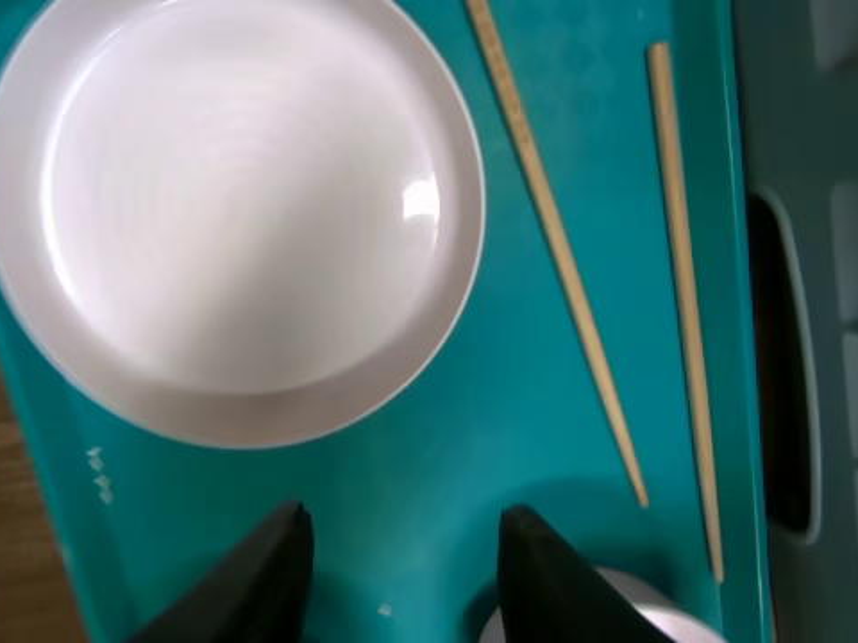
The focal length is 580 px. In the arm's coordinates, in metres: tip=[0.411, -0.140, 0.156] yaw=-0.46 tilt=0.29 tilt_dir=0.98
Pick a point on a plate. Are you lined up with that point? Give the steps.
Plate: pixel (233, 181)
Spot straight below the gripper: (392, 344)
Gap right in the image ≈ -0.065 m
Gap up in the image ≈ 0.065 m
Image right, in the arm's axes = (cos(yaw), sin(yaw)) = (cos(-0.46), sin(-0.46)) = (0.896, -0.444)
Image up, in the arm's axes = (-sin(yaw), cos(yaw)) = (0.444, 0.896)
Move = gap right × image right + gap up × image up = -0.065 × (0.896, -0.444) + 0.065 × (0.444, 0.896) = (-0.029, 0.087) m
Target = tip + move = (0.411, -0.140) + (-0.029, 0.087) = (0.382, -0.053) m
Length of the move = √((-0.029)² + 0.087²) = 0.092 m
Lined up (within 0.02 m)? 0.092 ≥ 0.02, so no
